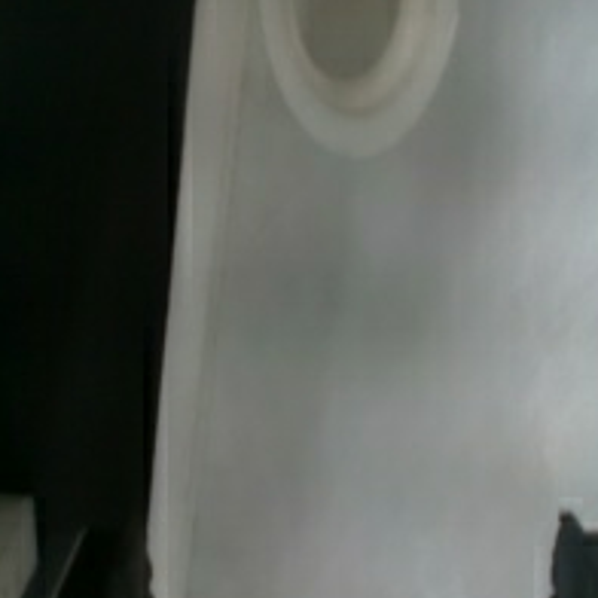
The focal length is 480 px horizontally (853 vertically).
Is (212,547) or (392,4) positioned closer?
(392,4)

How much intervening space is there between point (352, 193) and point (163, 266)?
46mm

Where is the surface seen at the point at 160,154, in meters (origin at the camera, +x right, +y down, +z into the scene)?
(-0.032, -0.019, 0.112)

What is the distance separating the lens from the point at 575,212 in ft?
0.368

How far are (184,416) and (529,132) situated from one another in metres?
0.091

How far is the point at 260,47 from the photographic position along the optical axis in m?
0.108

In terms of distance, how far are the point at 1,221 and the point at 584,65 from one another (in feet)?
0.443

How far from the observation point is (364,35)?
0.107m

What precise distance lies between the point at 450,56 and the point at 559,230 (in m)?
0.036

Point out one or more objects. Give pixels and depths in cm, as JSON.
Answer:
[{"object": "round socket", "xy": [355, 38], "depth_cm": 10.7}]

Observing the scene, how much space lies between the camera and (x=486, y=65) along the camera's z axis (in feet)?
0.350

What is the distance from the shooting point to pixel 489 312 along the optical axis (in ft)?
0.382

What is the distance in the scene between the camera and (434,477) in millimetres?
124

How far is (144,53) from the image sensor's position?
10.9 cm

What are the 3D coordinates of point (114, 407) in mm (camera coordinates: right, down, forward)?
(-46, 15, 123)

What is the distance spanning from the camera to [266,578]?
12.9 cm

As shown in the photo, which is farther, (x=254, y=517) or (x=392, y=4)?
(x=254, y=517)
